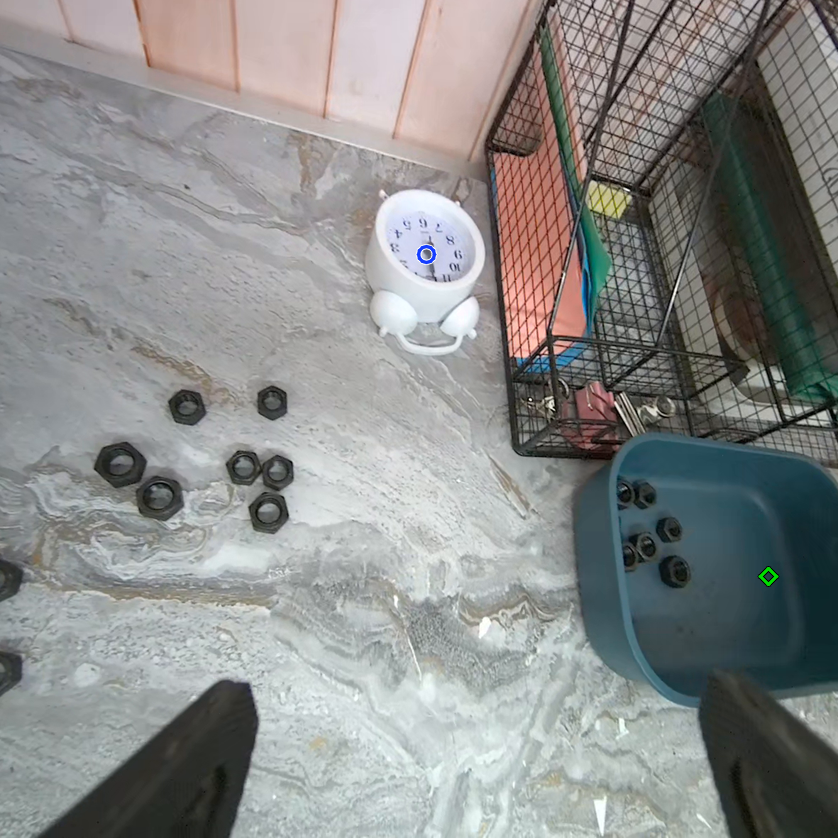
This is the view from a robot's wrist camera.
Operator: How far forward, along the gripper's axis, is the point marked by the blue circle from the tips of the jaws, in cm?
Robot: 31.4
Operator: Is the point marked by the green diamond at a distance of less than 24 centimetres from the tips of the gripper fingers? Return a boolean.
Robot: false
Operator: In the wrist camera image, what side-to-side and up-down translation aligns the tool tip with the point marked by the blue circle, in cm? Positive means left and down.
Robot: (+4.0, -3.0)
